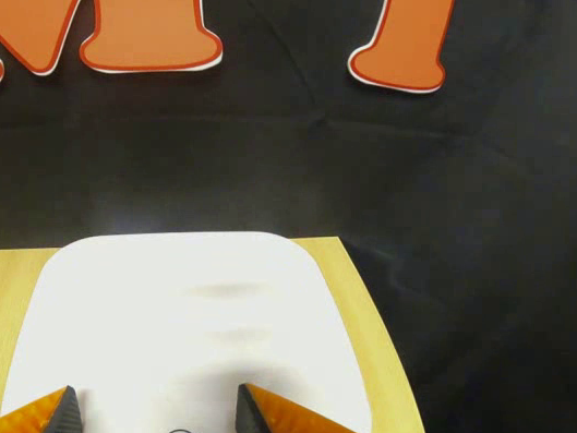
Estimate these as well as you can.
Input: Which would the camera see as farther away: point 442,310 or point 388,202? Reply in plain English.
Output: My answer is point 442,310.
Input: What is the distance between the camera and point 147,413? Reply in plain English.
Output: Depth: 5.4 in.
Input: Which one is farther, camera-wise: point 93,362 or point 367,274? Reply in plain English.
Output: Farther: point 367,274
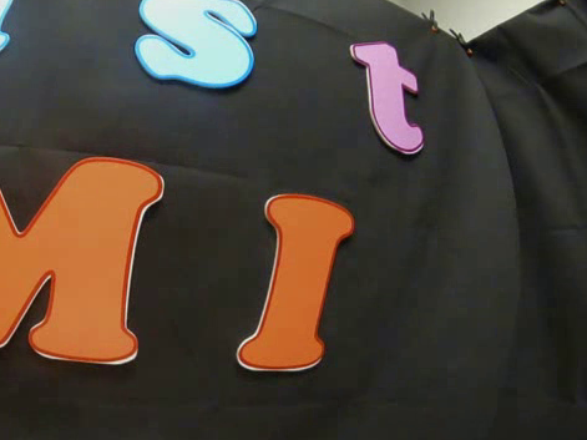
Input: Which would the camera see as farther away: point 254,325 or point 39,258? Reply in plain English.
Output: My answer is point 254,325.
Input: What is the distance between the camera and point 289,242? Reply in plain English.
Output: Depth: 25.0 in.
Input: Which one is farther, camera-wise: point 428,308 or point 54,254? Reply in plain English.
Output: Farther: point 428,308
